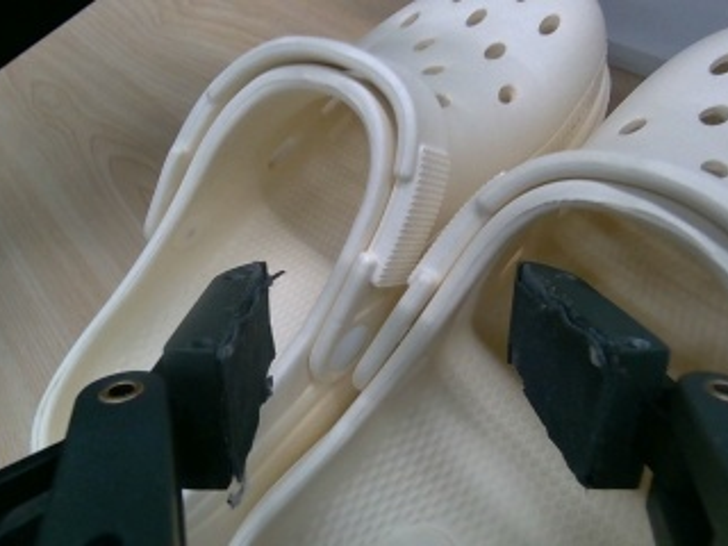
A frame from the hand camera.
<question>what's the real distance pixel 42,287 to pixel 176,44
[1] 4cm
[2] 9cm
[3] 19cm</question>
<answer>3</answer>
<question>How distant is pixel 212,64 from pixel 674,130?
[1] 13cm
[2] 27cm</question>
<answer>2</answer>
<question>Next: pixel 176,44 or pixel 42,287, which is closer to the camera?
[1] pixel 176,44
[2] pixel 42,287</question>
<answer>2</answer>
<question>Taking depth into account, what's the distance between pixel 376,431 and pixel 508,203?
[1] 24cm
[2] 16cm
[3] 11cm
[4] 7cm</question>
<answer>3</answer>
<question>What depth would a depth sensor at the camera report for pixel 674,130?
[1] 14cm
[2] 9cm</question>
<answer>1</answer>
<question>What is the depth value of pixel 376,431?
[1] 85cm
[2] 18cm
[3] 8cm
[4] 39cm</question>
<answer>2</answer>
<question>When you look at this photo, can you tell me which of the two, pixel 212,64 or pixel 401,219, is positioned farther away from the camera that took it?
[1] pixel 212,64
[2] pixel 401,219</question>
<answer>1</answer>
